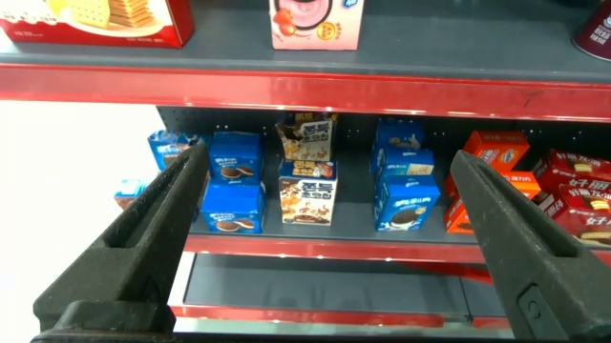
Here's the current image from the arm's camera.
Input: Does a 300 mm opening suffice to grasp the brown-and-white carton across its width? Return a boolean.
Output: true
Input: Which is further into the scene, the red edge strip or the brown-and-white carton?
Output: the brown-and-white carton
